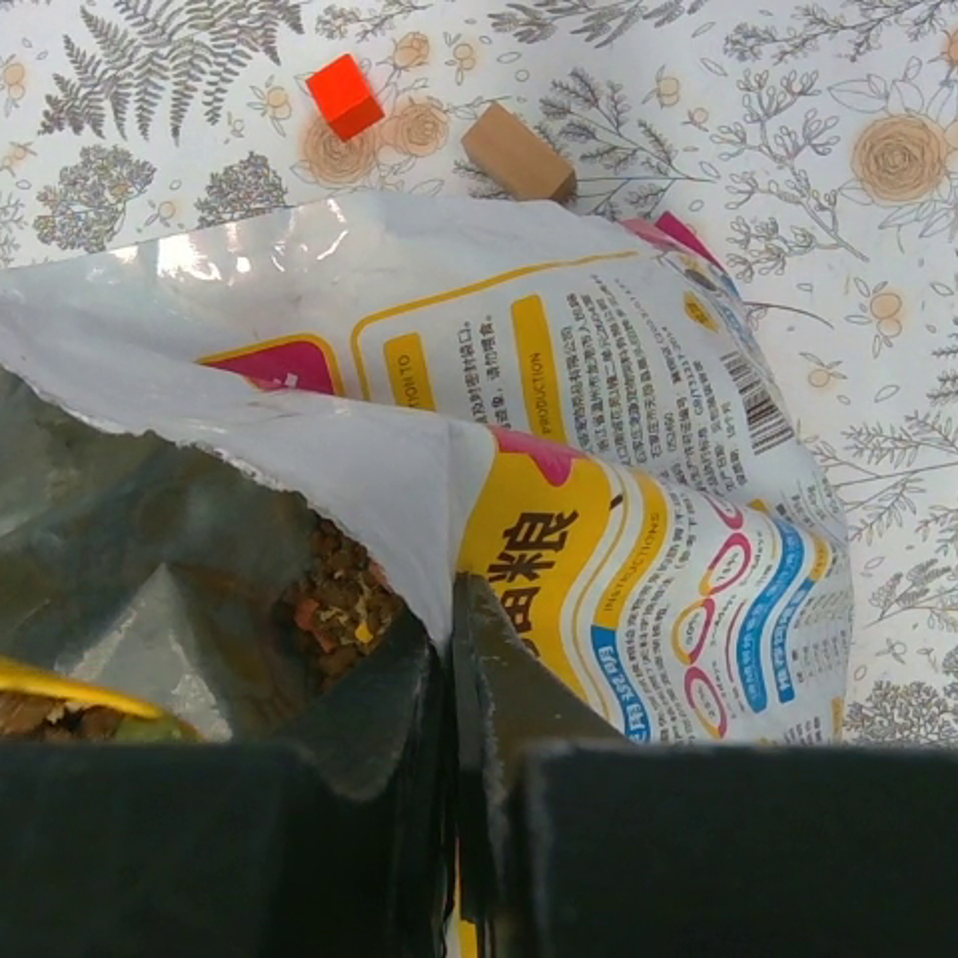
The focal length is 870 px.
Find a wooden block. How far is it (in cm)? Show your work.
Position in the image: (503, 148)
Opposite edges: (475, 123), (565, 201)
Size in the image = √((565 - 475)² + (201 - 123)²) = 119 px
True size ≈ 5.5 cm
Distance from the camera = focal length × true size / size in the image = 870 × 5.5 / 119 = 40.2 cm
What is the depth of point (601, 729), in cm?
8.3
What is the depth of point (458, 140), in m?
0.420
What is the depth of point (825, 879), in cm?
3.1
